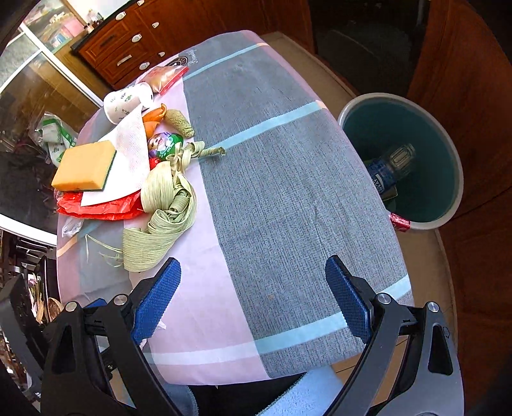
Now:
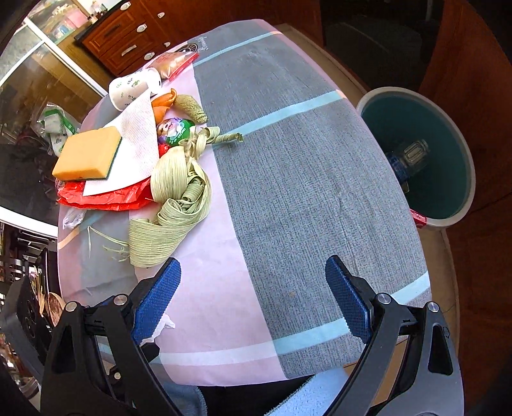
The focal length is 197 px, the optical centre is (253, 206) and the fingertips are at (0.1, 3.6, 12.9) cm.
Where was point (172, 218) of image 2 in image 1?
[161, 227]
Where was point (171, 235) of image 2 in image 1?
[159, 242]
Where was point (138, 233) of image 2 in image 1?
[130, 240]
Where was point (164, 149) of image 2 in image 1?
[154, 163]
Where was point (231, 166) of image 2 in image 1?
[215, 179]
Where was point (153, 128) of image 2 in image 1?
[144, 142]
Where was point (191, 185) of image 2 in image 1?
[178, 196]
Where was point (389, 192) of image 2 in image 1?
[365, 198]
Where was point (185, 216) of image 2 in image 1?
[172, 225]
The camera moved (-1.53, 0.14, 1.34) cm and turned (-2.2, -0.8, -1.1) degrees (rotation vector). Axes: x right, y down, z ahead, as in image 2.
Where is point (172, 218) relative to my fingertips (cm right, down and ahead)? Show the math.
Same point in image 1: (161, 227)
Lens distortion: small
Without the rotation = (161, 227) rotated by (2.2, 0.8, 1.1) degrees = (164, 218)
Disparity in x = 164 - 172 = -8 px, too small to triangulate
Depth ~ 15.0 cm
Right of the camera ~ -6.5 cm
Down from the camera ~ 0.9 cm
Offset = (right, down, depth) - fingertips = (-6.5, 0.9, 15.0) - (0.1, 3.6, 12.9) = (-6.6, -2.7, 2.1) cm
Between the fingers? no
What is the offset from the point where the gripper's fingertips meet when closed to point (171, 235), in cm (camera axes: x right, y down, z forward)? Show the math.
Same point in image 1: (159, 242)
Lens distortion: small
Without the rotation = (159, 242) rotated by (2.2, 0.8, 1.1) degrees = (162, 232)
Disparity in x = 162 - 171 = -9 px, too small to triangulate
Depth ~ 15.4 cm
Right of the camera ~ -6.9 cm
Down from the camera ~ 2.4 cm
Offset = (right, down, depth) - fingertips = (-6.9, 2.4, 15.4) - (0.1, 3.6, 12.9) = (-7.0, -1.2, 2.5) cm
Between the fingers? no
